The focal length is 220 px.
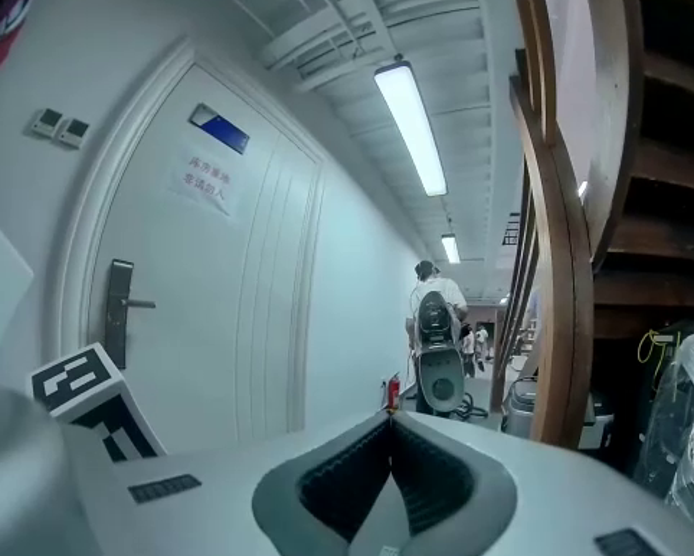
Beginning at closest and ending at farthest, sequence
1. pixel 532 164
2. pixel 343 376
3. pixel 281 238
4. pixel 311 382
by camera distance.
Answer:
pixel 532 164, pixel 281 238, pixel 311 382, pixel 343 376

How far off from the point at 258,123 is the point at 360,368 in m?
1.876

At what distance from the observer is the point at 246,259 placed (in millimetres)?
1008

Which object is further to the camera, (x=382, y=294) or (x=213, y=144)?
(x=382, y=294)

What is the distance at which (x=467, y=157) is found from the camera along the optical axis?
1789 mm

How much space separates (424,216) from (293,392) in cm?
281.4

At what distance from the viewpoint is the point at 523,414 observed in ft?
2.369

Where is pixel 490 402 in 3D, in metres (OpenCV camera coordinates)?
(1.764, 1.569, 2.070)

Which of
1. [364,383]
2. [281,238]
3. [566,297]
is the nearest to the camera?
[566,297]

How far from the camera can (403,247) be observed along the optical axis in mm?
2838

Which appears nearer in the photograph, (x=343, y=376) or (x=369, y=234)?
(x=343, y=376)

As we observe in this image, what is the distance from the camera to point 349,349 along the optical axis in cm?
167.4

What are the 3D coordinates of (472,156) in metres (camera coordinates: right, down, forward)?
(1.156, -1.221, 1.751)

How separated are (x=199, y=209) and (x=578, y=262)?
1444 millimetres

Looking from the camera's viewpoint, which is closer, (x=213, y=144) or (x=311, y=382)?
(x=213, y=144)

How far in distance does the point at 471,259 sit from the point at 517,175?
2.804 m

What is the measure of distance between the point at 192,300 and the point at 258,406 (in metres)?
0.602

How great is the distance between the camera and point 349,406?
163.3cm

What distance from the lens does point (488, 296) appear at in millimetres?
4058

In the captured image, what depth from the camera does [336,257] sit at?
1.580 m

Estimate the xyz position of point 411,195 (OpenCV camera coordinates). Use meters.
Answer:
(0.769, -1.053, 2.570)

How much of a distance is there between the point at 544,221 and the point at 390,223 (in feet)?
6.252

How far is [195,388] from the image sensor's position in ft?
2.447
